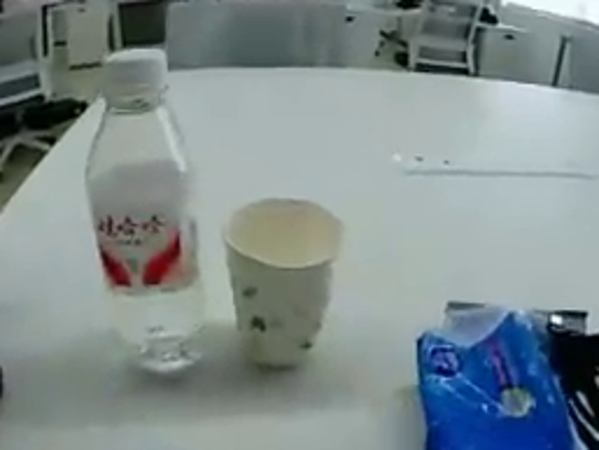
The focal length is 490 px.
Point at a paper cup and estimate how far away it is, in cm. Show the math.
Position in the image: (278, 238)
Opposite edges: (283, 199), (283, 367)
Size in pixels = 367 − 199 = 168 px
Actual size ≈ 9.7 cm
Depth = focal length × actual size / size in pixels = 490 × 9.7 / 168 = 28.3 cm
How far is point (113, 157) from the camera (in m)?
0.20
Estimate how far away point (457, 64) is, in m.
3.26
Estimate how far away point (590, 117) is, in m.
0.94
